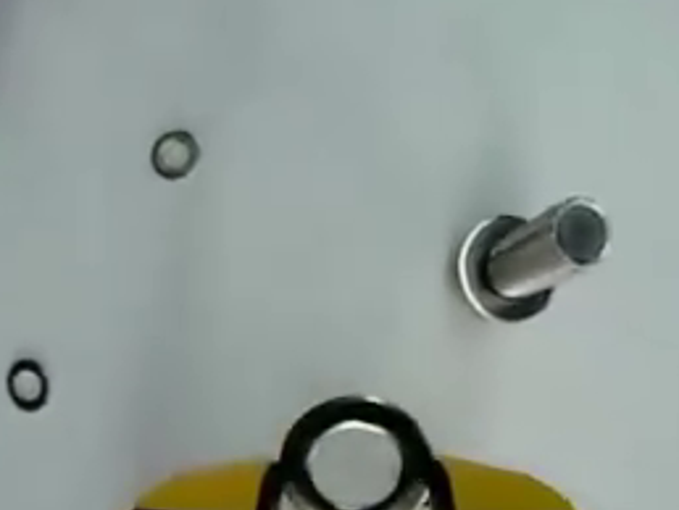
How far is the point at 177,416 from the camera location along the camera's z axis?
0.176 meters

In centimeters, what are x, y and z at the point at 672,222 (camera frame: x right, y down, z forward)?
(13.5, -1.2, 19.8)

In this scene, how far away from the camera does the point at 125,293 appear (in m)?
0.182

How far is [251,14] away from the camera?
0.205m

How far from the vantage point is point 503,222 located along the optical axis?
0.179 metres

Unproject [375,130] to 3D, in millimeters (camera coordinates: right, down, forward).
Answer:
(13, -45, 198)

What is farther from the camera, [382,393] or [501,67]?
[501,67]

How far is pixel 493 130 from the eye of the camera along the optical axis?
0.658 feet

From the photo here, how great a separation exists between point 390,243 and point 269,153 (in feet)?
0.174

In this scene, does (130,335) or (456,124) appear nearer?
(130,335)

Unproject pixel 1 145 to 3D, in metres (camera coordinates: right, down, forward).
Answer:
(-0.135, -0.042, 0.190)

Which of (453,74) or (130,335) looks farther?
(453,74)

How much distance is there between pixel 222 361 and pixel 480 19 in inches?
6.54

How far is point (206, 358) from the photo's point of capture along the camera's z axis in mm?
180

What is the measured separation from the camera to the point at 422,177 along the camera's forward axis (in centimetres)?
19.5

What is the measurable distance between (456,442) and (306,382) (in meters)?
0.055

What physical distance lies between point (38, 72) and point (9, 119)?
0.023m

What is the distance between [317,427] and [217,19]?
16.1 centimetres

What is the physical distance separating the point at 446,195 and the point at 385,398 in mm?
73

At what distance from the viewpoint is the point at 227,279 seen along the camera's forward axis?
0.607 feet

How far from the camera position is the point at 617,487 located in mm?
177
